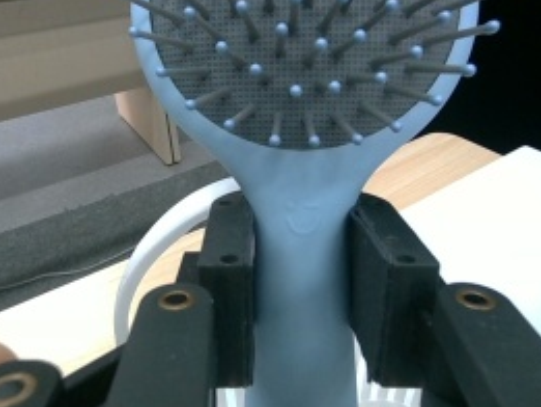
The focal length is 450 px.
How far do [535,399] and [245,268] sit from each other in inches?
1.74

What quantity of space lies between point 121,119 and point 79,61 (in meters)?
0.731

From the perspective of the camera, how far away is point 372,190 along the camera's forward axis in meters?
0.433

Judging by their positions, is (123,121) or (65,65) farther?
(123,121)

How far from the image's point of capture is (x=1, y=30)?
120.5 centimetres

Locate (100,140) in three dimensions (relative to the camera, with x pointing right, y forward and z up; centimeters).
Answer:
(-73.8, 193.2, 27.4)

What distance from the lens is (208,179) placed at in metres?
1.690

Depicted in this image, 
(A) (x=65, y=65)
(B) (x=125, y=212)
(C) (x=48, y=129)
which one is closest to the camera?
(A) (x=65, y=65)

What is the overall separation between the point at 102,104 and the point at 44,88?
2.871 ft

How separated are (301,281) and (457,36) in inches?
2.16

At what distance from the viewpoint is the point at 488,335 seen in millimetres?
64

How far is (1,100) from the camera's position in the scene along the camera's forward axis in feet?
4.289

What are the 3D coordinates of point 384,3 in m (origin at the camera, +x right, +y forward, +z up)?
(0.020, 0.079, 0.035)

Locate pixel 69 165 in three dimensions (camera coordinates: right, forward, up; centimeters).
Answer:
(-80.0, 176.7, 15.2)

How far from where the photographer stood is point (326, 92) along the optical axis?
0.283ft

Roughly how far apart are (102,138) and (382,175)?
1.729 m

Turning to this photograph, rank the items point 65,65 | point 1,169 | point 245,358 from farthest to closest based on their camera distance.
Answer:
point 1,169, point 65,65, point 245,358

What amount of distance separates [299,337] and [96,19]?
1462mm

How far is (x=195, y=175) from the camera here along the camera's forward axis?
171.6 cm

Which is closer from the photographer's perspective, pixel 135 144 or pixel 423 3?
pixel 423 3

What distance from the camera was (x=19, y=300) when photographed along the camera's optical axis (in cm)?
120.8

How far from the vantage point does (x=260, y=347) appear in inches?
3.90

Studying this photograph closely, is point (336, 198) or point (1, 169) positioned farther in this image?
point (1, 169)
